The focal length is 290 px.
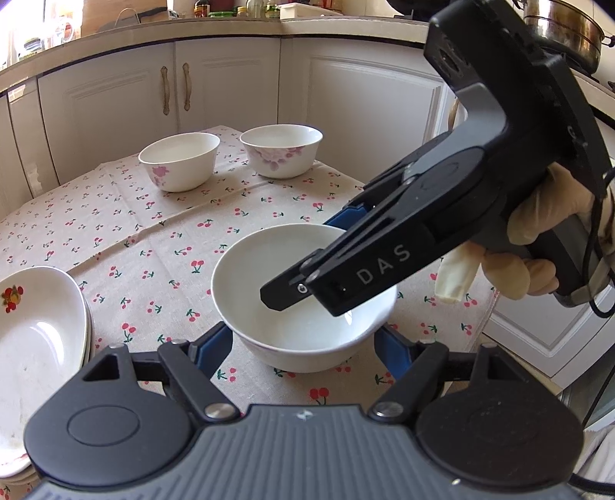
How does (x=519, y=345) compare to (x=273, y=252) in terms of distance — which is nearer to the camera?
(x=273, y=252)

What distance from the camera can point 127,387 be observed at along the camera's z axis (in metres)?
0.061

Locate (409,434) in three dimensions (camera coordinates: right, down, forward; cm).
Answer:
(2.2, 3.6, 4.8)

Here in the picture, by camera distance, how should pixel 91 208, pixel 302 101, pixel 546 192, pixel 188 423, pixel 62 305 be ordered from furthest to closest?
1. pixel 302 101
2. pixel 91 208
3. pixel 62 305
4. pixel 546 192
5. pixel 188 423

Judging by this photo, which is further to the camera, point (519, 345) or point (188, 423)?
point (519, 345)

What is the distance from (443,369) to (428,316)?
0.449 ft

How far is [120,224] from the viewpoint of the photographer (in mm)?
293

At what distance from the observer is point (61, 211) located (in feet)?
1.023

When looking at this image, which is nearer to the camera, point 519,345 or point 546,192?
point 546,192

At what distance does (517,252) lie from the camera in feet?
0.391

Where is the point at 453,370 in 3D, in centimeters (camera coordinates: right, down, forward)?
(5.5, 4.1, 9.0)

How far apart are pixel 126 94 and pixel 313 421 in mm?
818

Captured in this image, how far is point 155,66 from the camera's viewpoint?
1.829 ft

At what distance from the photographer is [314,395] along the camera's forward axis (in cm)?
16.5

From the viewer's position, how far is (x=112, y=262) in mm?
242

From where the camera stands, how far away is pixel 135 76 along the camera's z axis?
534mm

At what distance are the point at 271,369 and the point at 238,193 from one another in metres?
0.234

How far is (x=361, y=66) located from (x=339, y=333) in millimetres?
749

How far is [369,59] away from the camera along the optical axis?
24.05 inches

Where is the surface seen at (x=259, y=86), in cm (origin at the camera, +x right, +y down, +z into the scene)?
(-15.2, -57.2, 82.4)

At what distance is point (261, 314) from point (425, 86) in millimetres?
667

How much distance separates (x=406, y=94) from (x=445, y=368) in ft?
2.346

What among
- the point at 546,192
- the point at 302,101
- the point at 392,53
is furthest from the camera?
the point at 302,101
